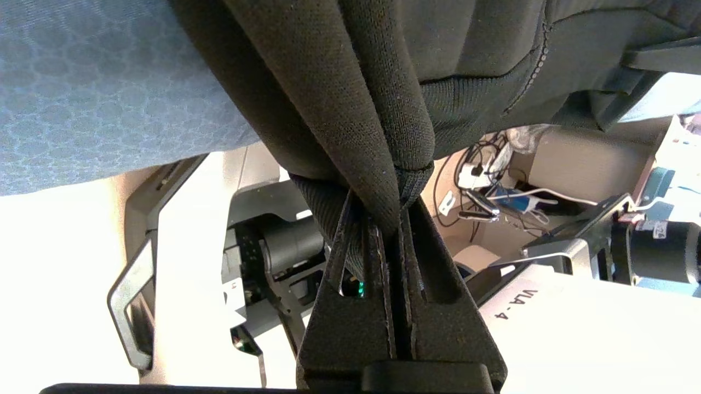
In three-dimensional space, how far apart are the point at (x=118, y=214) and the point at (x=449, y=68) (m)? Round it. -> 0.64 meters
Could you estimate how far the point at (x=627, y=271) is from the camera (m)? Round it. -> 0.49 meters
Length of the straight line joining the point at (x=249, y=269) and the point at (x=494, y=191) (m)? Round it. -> 1.11 meters
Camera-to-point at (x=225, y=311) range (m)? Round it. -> 0.55 meters
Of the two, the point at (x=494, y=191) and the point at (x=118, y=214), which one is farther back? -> The point at (x=494, y=191)
